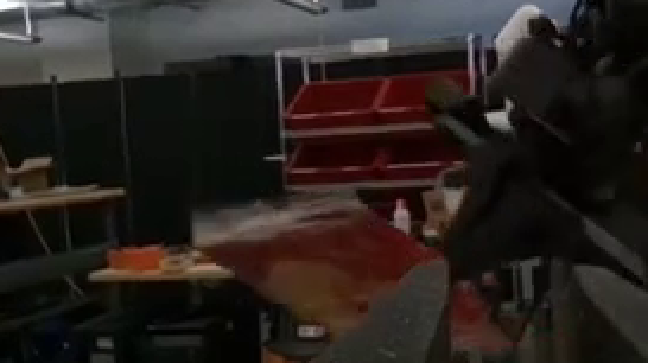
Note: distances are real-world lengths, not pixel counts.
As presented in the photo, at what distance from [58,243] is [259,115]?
3.777ft

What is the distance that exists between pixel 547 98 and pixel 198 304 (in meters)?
2.87

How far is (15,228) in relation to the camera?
3.86 metres

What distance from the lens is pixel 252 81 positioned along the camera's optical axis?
420.7 cm

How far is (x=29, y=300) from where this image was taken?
383.6 centimetres

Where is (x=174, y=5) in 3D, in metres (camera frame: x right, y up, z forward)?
(-0.977, 1.181, 5.353)

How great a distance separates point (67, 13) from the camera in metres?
5.44

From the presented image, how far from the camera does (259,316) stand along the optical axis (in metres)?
3.08

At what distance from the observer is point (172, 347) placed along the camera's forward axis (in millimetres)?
2884

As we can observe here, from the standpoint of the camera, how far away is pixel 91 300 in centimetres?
384.2

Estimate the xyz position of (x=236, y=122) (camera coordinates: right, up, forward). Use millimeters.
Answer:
(-445, 315, 4184)

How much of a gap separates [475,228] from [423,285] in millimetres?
310

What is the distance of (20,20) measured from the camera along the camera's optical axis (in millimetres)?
5448

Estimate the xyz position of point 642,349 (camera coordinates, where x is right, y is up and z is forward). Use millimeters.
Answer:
(32, -17, 73)

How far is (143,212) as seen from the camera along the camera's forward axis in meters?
4.25
